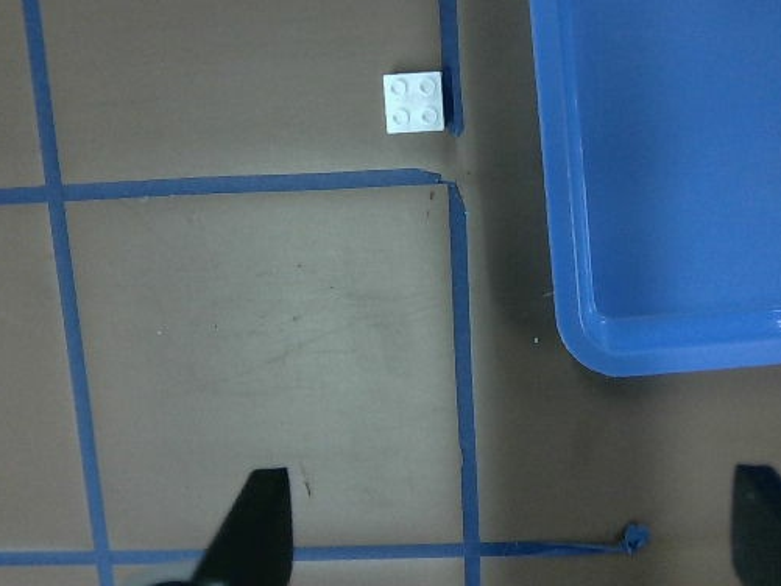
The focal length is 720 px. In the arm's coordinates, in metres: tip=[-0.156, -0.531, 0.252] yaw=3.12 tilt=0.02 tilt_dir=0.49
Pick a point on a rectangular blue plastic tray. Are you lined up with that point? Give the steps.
Rectangular blue plastic tray: at (744, 17)
Where the gripper would land: (493, 253)
Gap right in the image ≈ 0.141 m
Gap up in the image ≈ 0.133 m
Image right, in the arm's axes = (cos(yaw), sin(yaw)) = (cos(3.12), sin(3.12)) = (-1.000, 0.022)
Image up, in the arm's axes = (-sin(yaw), cos(yaw)) = (-0.022, -1.000)
Move = gap right · image right + gap up · image up = 0.141 · (-1.000, 0.022) + 0.133 · (-0.022, -1.000) = (-0.144, -0.130) m
Goal = tip + move = (-0.156, -0.531) + (-0.144, -0.130) = (-0.300, -0.661) m
Distance to move = √((-0.144)² + (-0.130)²) = 0.194 m
Lined up (within 0.02 m)? 0.194 ≥ 0.02, so no
